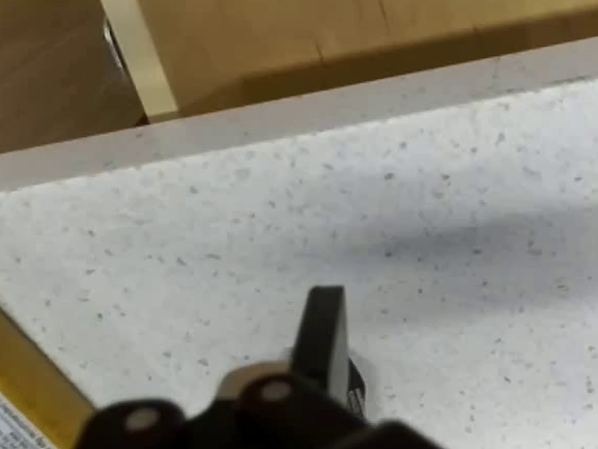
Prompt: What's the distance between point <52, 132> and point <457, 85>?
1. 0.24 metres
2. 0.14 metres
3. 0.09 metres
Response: 1

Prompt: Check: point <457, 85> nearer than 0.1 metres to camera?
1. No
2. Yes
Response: 1

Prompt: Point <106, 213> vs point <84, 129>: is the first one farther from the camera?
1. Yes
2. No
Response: 2

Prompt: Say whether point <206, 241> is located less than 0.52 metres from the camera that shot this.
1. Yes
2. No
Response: 1

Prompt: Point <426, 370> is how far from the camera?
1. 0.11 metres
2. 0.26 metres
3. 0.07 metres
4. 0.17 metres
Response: 2

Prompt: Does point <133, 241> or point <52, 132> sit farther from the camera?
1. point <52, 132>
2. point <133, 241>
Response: 1

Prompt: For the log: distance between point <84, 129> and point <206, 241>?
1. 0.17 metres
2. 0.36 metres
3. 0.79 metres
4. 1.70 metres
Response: 1

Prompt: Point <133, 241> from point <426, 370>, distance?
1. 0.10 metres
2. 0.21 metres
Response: 1

